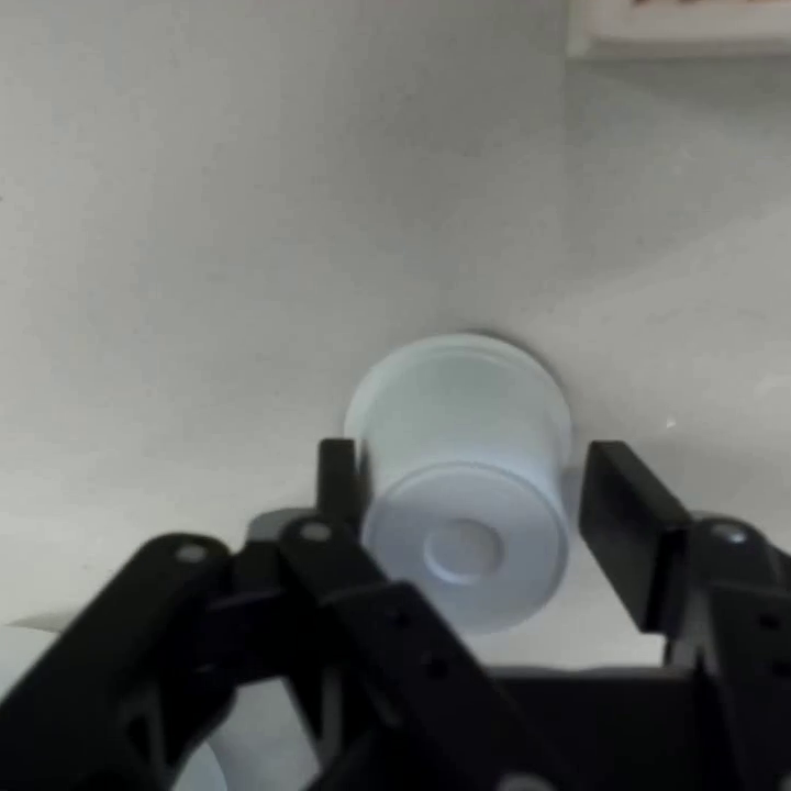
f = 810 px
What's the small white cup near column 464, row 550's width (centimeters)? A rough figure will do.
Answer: roughly 4 centimeters
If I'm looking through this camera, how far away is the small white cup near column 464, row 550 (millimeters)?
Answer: It's roughly 140 millimeters from the lens.
